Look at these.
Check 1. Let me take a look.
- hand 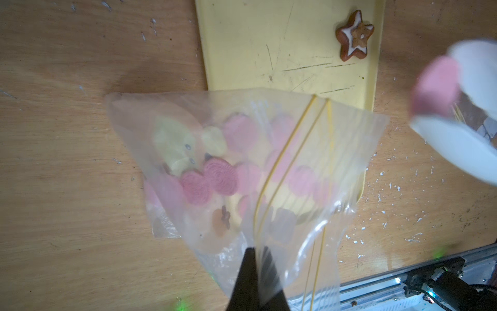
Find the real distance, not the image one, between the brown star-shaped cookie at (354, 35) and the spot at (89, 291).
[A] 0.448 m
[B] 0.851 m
A
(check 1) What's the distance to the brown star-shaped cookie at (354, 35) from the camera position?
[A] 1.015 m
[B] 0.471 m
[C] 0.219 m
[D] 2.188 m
C
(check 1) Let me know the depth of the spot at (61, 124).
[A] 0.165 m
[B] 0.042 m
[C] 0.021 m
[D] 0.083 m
A
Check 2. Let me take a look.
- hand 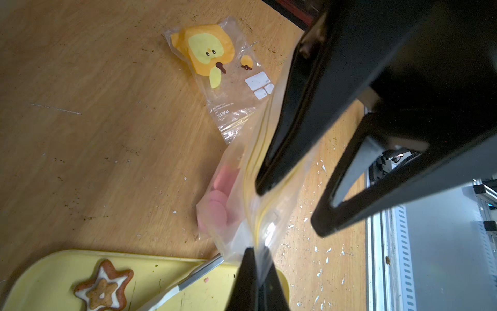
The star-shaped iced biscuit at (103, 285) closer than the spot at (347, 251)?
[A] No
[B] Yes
B
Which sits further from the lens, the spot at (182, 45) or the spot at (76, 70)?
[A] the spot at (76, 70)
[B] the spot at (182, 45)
B
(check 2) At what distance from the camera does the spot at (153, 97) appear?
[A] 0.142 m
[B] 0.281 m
B
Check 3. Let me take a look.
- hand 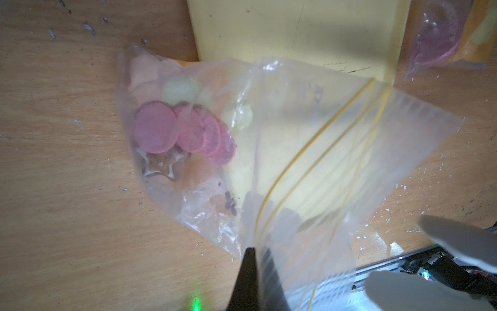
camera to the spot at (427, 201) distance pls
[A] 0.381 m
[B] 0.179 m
A
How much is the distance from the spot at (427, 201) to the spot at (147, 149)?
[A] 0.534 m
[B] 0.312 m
A
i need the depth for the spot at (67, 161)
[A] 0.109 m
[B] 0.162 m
B
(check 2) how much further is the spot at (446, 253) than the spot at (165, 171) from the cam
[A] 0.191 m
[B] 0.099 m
A
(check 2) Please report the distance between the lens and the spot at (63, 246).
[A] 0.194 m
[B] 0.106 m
A
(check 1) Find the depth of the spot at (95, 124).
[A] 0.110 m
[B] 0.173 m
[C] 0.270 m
B
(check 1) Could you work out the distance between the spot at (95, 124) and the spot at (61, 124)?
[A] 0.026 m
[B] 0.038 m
A
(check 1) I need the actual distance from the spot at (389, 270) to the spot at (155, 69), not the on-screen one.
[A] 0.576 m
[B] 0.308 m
A
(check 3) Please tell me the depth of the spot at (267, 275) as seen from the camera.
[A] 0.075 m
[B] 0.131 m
A
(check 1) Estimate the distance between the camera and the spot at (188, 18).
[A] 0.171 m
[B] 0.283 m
A
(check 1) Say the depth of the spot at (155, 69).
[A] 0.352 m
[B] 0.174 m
B
